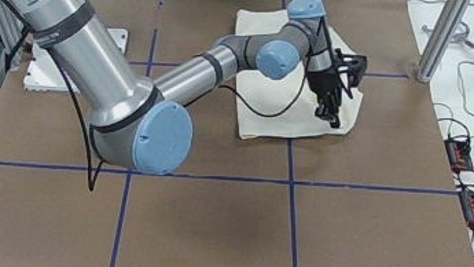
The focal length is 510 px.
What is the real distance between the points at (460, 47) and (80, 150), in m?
1.300
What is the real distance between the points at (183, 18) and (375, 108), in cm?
66.5
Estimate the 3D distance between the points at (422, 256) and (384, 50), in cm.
69.7
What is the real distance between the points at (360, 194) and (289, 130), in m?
0.245
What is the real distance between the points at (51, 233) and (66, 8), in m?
0.619
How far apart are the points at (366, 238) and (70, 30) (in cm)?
79.9
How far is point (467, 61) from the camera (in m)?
1.652
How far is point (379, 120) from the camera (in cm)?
136.0
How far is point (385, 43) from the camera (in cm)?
155.3
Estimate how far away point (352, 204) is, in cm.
120.7
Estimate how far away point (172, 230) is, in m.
1.162
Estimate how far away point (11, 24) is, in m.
1.395
